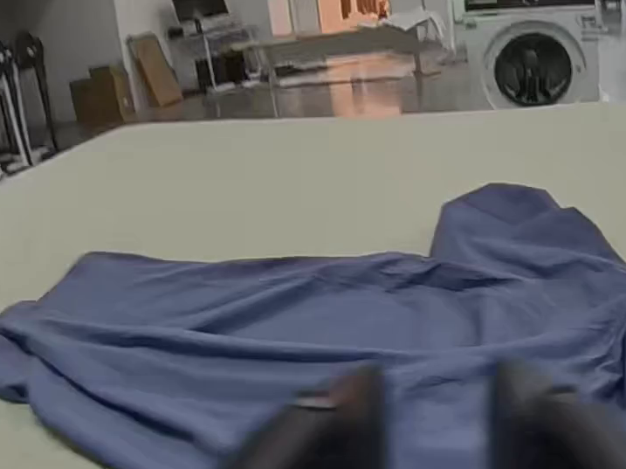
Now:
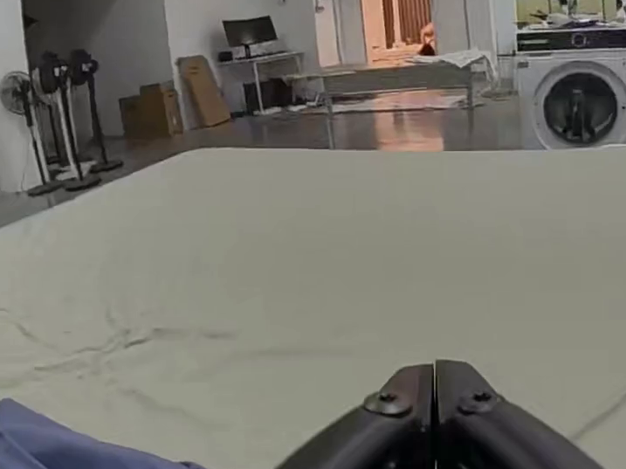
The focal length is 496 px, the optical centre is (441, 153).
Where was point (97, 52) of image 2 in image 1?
[44, 36]
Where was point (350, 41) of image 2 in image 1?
[303, 12]
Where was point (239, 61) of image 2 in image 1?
[190, 37]
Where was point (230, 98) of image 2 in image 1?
[182, 76]
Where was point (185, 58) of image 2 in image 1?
[135, 37]
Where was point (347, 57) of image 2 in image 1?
[300, 28]
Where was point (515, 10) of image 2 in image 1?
out of view
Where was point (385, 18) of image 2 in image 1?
out of view
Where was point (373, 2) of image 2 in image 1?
out of view
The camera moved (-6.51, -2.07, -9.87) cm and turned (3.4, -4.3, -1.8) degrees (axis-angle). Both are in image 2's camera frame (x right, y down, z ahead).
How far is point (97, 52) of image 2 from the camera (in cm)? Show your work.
In image 1: (44, 36)
Lens distortion: too large to triangulate
Estimated depth: about 548.0 cm
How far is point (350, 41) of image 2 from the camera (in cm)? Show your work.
In image 1: (303, 12)
Lens distortion: too large to triangulate
Estimated depth: about 751.0 cm
